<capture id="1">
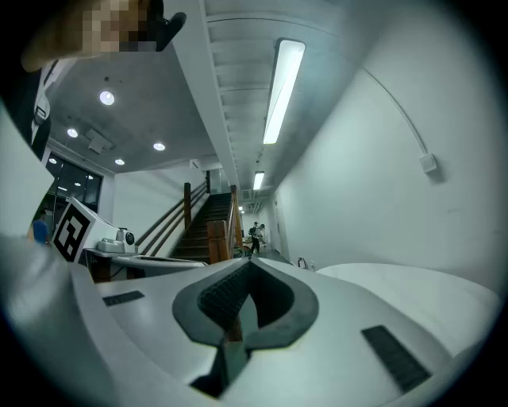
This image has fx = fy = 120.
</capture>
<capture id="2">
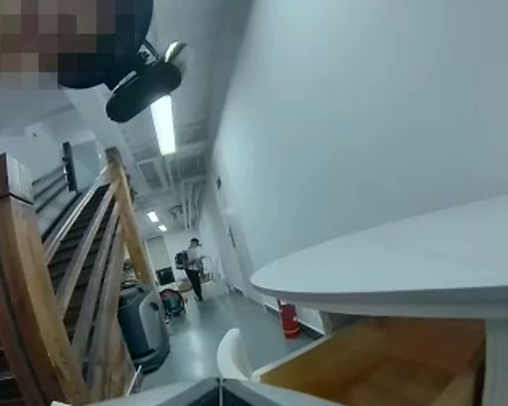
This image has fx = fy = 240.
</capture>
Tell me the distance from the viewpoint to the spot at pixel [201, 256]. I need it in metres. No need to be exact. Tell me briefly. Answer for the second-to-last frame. About 2.1 m from the camera.
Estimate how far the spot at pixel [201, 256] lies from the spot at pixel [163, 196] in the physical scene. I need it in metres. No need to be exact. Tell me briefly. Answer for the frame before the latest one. Around 1.5 m, point to point.
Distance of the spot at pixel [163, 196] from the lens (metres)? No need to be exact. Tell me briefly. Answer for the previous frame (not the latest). Looks like 2.2 m.
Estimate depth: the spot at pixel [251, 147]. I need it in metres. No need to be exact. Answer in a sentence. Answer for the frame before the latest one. The spot at pixel [251, 147] sits about 2.2 m away.
